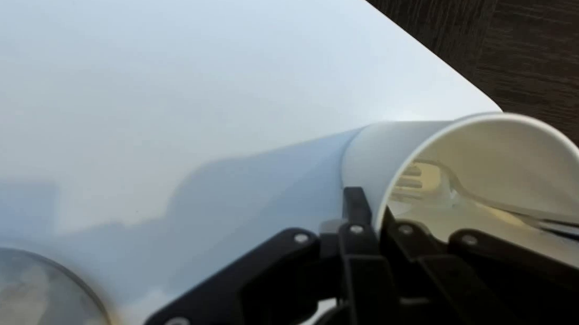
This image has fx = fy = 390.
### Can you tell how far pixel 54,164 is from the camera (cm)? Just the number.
24.7

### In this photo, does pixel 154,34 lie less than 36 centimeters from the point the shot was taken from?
Yes.

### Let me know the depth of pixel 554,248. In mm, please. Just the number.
179

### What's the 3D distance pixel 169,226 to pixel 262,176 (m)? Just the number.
0.072

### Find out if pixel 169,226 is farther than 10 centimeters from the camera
Yes.

